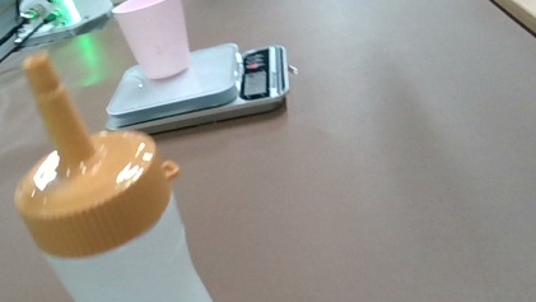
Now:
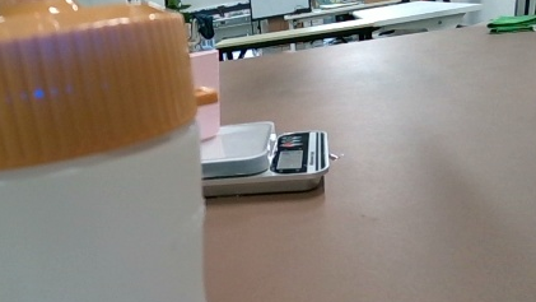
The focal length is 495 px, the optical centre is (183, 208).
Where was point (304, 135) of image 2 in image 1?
[265, 53]
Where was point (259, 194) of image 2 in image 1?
[232, 118]
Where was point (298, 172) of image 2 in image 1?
[263, 97]
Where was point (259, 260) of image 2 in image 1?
[240, 183]
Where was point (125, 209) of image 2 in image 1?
[174, 239]
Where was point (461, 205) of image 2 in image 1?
[396, 111]
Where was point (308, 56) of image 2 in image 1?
out of view
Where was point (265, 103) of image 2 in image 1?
[226, 8]
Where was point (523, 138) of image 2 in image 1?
[454, 30]
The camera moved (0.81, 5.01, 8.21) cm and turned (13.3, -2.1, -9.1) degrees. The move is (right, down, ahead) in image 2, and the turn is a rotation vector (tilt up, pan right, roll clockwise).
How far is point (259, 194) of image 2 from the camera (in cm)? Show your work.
In image 1: (232, 118)
Lens distortion: small
With the camera's turn undone = (232, 118) rotated by (-13.3, 2.1, 9.1) degrees = (254, 244)
Parallax in y = 244 − 194 = 50 px
Pixels from centre = 244 − 208 = 36 px
Depth = (focal length × move down − pixels from centre × move ahead) ÷ parallax = (495 × 5.01 − 36 × 8.21) ÷ 50 = (2479.95 − 295.56) ÷ 50 = 2184.39 ÷ 50 = 43.7 cm
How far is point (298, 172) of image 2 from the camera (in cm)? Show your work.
In image 1: (263, 97)
Lens distortion: small
With the camera's turn undone = (263, 97) rotated by (-13.3, 2.1, 9.1) degrees = (287, 228)
Parallax in y = 228 − 172 = 56 px
Pixels from centre = 228 − 208 = 20 px
Depth = (focal length × move down − pixels from centre × move ahead) ÷ parallax = (495 × 5.01 − 20 × 8.21) ÷ 56 = (2479.95 − 164.2) ÷ 56 = 2315.75 ÷ 56 = 41.4 cm
